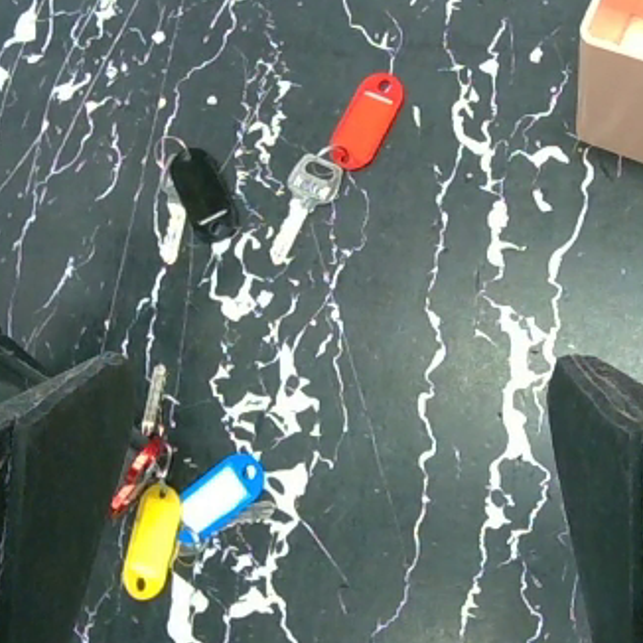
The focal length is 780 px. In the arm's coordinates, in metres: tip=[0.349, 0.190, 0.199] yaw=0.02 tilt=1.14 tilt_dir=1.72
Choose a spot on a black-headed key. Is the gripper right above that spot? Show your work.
Black-headed key: at (200, 194)
Spot straight below the gripper: (466, 423)
Offset right in the picture ≈ -0.120 m
Offset up in the picture ≈ 0.106 m
Picture right, in the arm's axes = (cos(yaw), sin(yaw)) = (cos(0.02), sin(0.02)) = (1.000, 0.020)
Picture up, in the arm's axes = (-sin(yaw), cos(yaw)) = (-0.020, 1.000)
Move = offset right * picture right + offset up * picture up = -0.120 * (1.000, 0.020) + 0.106 * (-0.020, 1.000) = (-0.122, 0.104) m
Goal = tip + move = (0.349, 0.190) + (-0.122, 0.104) = (0.227, 0.294) m
Length of the move = sqrt((-0.122)^2 + 0.104^2) = 0.160 m
Lined up (within 0.02 m)? 0.160 >= 0.02, so no
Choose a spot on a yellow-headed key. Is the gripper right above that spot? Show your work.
Yellow-headed key: at (150, 537)
Spot straight below the gripper: (466, 423)
Offset right in the picture ≈ -0.136 m
Offset up in the picture ≈ -0.046 m
Picture right, in the arm's axes = (cos(yaw), sin(yaw)) = (cos(0.02), sin(0.02)) = (1.000, 0.020)
Picture up, in the arm's axes = (-sin(yaw), cos(yaw)) = (-0.020, 1.000)
Move = offset right * picture right + offset up * picture up = -0.136 * (1.000, 0.020) + (-0.046) * (-0.020, 1.000) = (-0.135, -0.049) m
Goal = tip + move = (0.349, 0.190) + (-0.135, -0.049) = (0.214, 0.141) m
Length of the move = sqrt((-0.135)^2 + (-0.049)^2) = 0.144 m
Lined up (within 0.02 m)? 0.144 >= 0.02, so no
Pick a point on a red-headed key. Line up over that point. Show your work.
Red-headed key: at (369, 119)
Spot straight below the gripper: (466, 423)
Offset right in the picture ≈ -0.038 m
Offset up in the picture ≈ 0.136 m
Picture right, in the arm's axes = (cos(yaw), sin(yaw)) = (cos(0.02), sin(0.02)) = (1.000, 0.020)
Picture up, in the arm's axes = (-sin(yaw), cos(yaw)) = (-0.020, 1.000)
Move = offset right * picture right + offset up * picture up = -0.038 * (1.000, 0.020) + 0.136 * (-0.020, 1.000) = (-0.041, 0.135) m
Goal = tip + move = (0.349, 0.190) + (-0.041, 0.135) = (0.308, 0.325) m
Length of the move = sqrt((-0.041)^2 + 0.135^2) = 0.141 m
Lined up to begin with (within 0.02 m)? 0.141 >= 0.02, so no
